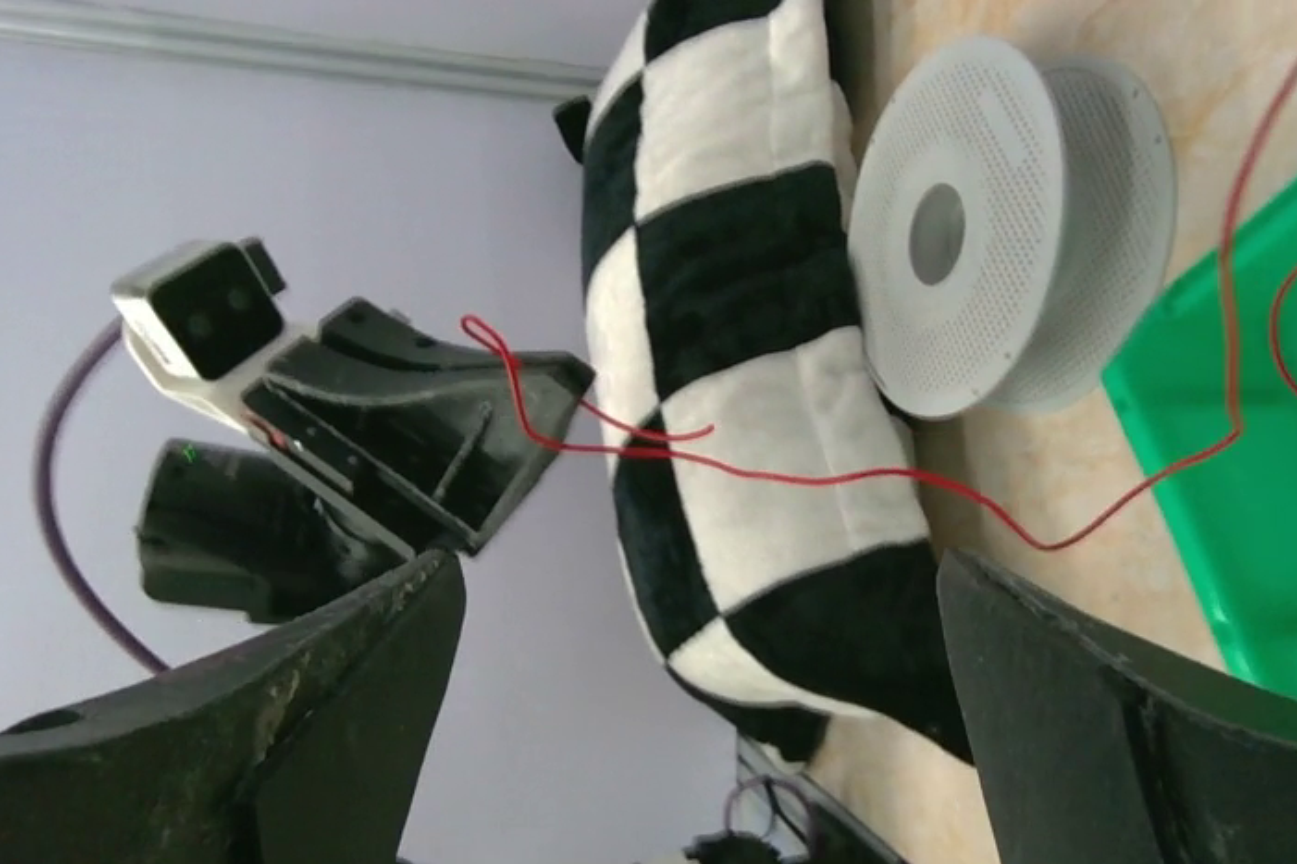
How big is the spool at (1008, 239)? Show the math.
Real size ≈ 15.7 cm
Opposite edges: (975, 404), (1044, 68)
Apparent size = sqrt((1044 - 975)^2 + (404 - 68)^2) = 343 px
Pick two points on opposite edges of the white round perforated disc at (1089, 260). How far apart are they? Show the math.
Real size ≈ 17.0 cm
Opposite edges: (1065, 404), (1123, 69)
Apparent size = sqrt((1123 - 1065)^2 + (404 - 69)^2) = 340 px
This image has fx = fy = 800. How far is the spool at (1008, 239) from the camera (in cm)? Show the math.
Depth = focal length * real size / apparent size = 800 * 15.7 / 343 = 36.6 cm
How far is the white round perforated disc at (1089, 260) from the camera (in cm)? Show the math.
Depth = focal length * real size / apparent size = 800 * 17.0 / 340 = 40.0 cm
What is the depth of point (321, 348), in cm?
29.2
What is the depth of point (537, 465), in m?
0.280
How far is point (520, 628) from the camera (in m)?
0.865
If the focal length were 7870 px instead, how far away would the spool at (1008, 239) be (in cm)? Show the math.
Depth = focal length * real size / apparent size = 7870 * 15.7 / 343 = 360.2 cm
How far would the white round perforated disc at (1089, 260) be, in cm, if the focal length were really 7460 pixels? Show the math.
Depth = focal length * real size / apparent size = 7460 * 17.0 / 340 = 373.0 cm
